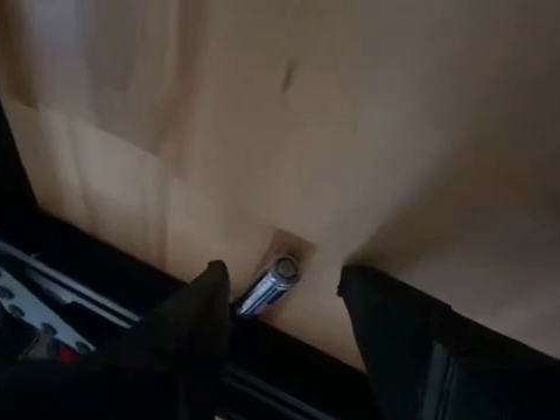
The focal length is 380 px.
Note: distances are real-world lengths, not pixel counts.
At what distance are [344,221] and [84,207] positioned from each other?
0.306 feet

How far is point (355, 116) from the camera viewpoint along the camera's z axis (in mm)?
71

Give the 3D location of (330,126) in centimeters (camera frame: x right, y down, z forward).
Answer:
(1.0, -1.6, 7.4)

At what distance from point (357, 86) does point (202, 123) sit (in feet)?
0.116

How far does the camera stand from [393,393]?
0.265ft

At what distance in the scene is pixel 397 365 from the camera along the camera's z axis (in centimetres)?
7.8

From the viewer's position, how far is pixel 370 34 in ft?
0.197

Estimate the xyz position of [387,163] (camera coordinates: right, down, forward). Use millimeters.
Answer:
(21, -9, 75)

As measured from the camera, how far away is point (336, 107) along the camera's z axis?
7.1cm

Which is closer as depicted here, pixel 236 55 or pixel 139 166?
pixel 236 55

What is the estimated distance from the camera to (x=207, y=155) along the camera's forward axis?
3.56 inches

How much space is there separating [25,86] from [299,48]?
0.258 ft

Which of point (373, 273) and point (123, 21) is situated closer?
point (123, 21)

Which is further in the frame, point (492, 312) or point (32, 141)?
point (32, 141)

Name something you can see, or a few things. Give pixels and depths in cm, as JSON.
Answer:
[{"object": "battery", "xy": [270, 286], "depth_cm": 11.1}]

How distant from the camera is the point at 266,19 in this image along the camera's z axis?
0.209 ft

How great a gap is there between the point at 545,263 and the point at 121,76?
0.318ft

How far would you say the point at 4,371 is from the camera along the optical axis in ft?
0.110
